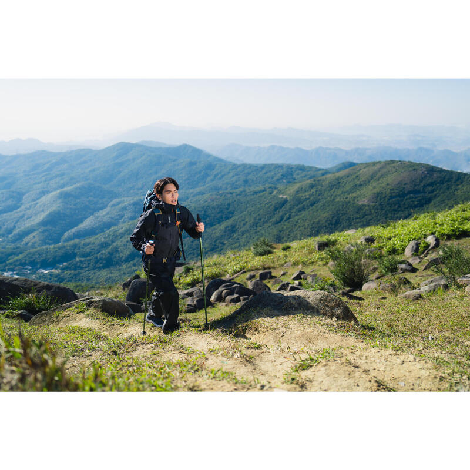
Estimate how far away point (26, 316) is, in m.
7.119
